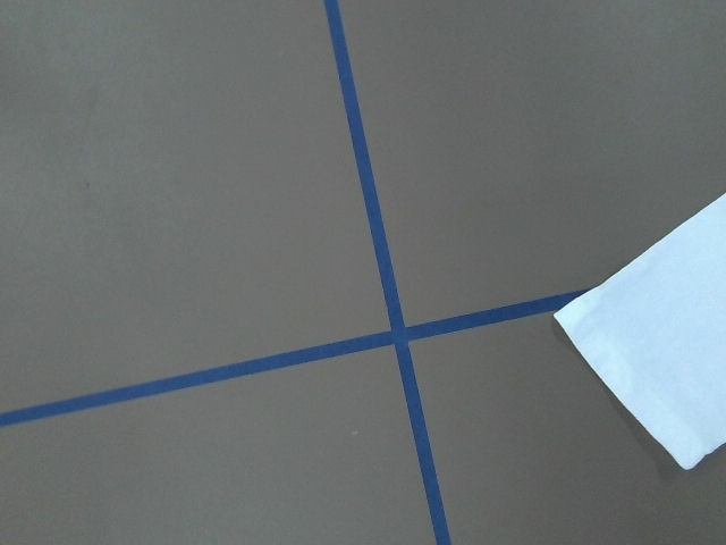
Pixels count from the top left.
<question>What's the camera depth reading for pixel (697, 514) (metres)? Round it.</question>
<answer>approx. 0.35 m</answer>
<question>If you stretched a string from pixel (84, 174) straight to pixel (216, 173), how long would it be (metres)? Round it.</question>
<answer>approx. 0.10 m</answer>
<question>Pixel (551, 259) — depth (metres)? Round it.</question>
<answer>approx. 0.37 m</answer>
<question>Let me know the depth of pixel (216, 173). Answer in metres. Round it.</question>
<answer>approx. 0.39 m</answer>
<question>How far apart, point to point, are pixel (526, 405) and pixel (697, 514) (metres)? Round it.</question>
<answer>approx. 0.13 m</answer>
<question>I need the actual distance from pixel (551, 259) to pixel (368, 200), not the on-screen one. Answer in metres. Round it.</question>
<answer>approx. 0.13 m</answer>
